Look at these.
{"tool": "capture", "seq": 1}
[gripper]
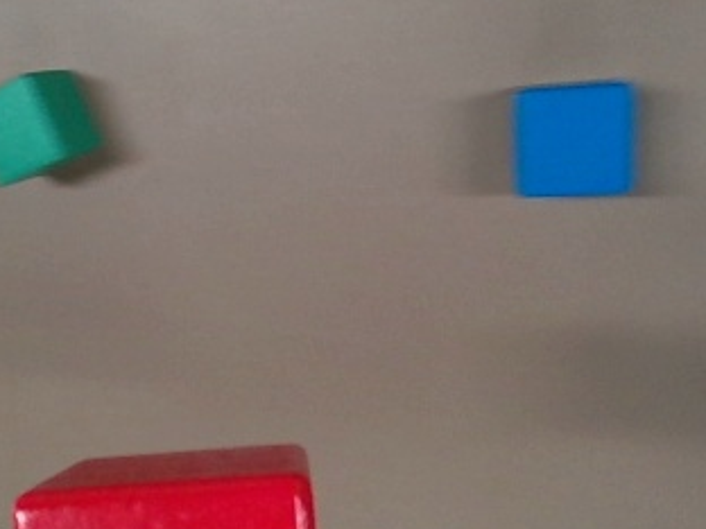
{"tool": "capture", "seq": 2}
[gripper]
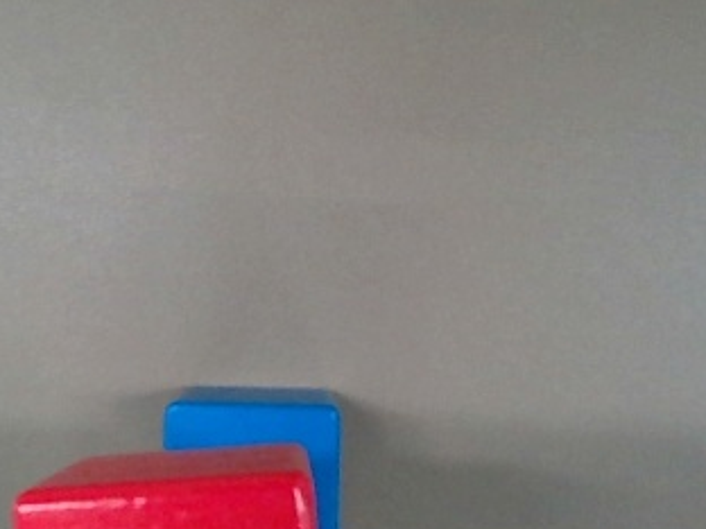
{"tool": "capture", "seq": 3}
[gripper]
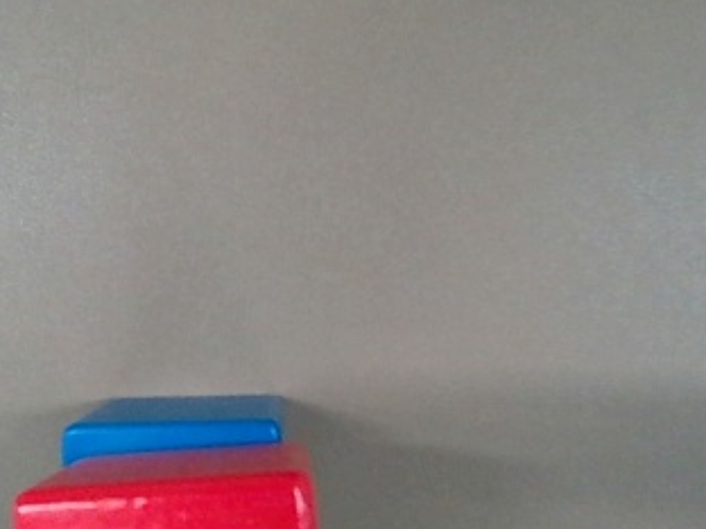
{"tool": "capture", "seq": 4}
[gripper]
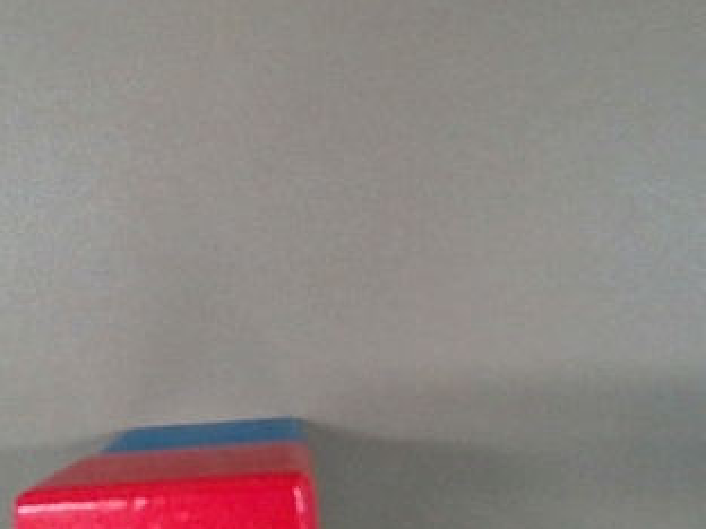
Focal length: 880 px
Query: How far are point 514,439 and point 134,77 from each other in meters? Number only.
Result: 0.142
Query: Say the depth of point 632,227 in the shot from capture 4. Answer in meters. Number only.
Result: 0.245
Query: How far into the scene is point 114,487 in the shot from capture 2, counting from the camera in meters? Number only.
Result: 0.147
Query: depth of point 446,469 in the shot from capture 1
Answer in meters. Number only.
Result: 0.514
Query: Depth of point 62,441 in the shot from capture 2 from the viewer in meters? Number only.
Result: 0.284
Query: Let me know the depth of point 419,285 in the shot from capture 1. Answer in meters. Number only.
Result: 0.491
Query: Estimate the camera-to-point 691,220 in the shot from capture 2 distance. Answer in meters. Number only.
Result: 0.300
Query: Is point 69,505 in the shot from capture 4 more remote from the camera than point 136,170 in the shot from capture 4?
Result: No.
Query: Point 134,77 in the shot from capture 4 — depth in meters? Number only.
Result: 0.237
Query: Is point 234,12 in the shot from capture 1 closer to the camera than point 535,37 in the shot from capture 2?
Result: No.
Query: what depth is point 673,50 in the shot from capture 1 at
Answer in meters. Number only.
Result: 0.440
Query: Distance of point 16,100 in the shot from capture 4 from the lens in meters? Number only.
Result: 0.234
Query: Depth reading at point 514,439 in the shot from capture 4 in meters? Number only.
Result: 0.241
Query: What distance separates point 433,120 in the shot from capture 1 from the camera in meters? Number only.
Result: 0.468
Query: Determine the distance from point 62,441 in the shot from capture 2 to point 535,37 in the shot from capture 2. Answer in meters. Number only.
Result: 0.207
